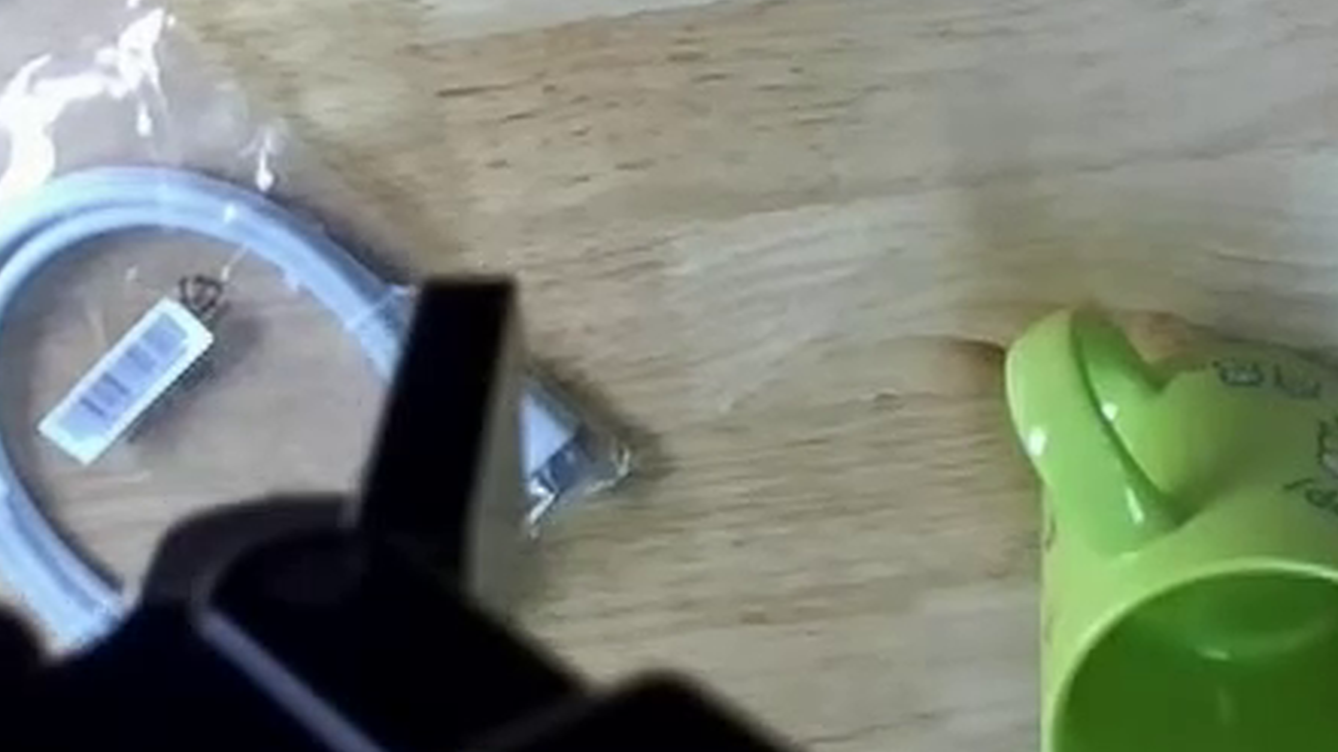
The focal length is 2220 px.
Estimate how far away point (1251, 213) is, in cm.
49.3
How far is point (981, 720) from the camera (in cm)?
54.9
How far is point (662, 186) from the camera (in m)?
0.51
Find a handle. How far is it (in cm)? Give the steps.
Location: (1087, 438)
Edges: (1048, 316), (1148, 541)
Span in pixels = sqrt((1148 - 1048)**2 + (541 - 316)**2) = 246 px
True span ~ 4.9 cm
Distance from the camera = focal length * true span / span in pixels = 2220 * 4.9 / 246 = 44.2 cm
